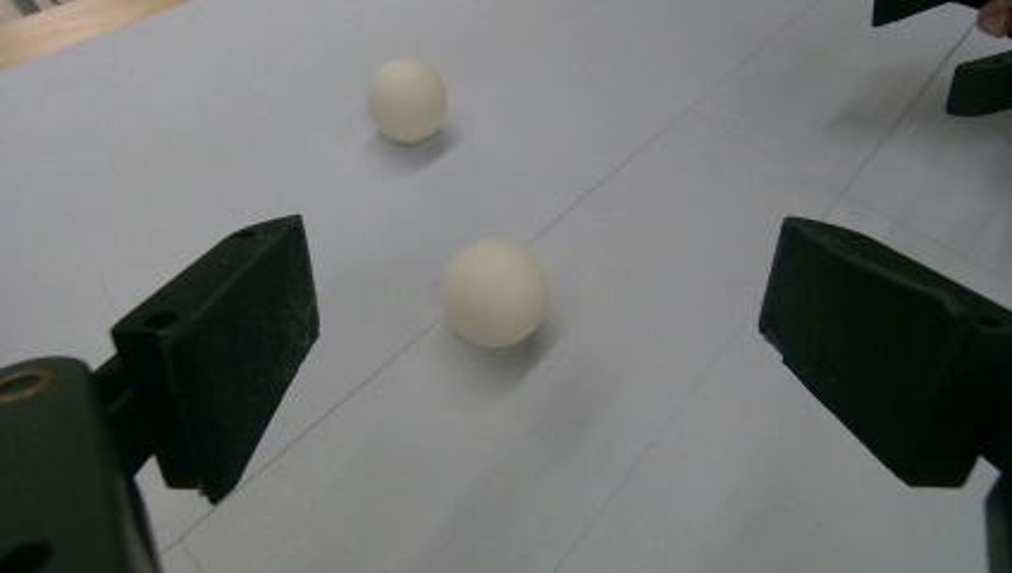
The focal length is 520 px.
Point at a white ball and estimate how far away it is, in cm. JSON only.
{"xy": [492, 275], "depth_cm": 17.9}
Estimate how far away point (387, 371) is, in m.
0.20
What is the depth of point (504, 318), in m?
0.18
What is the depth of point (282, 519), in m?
0.17
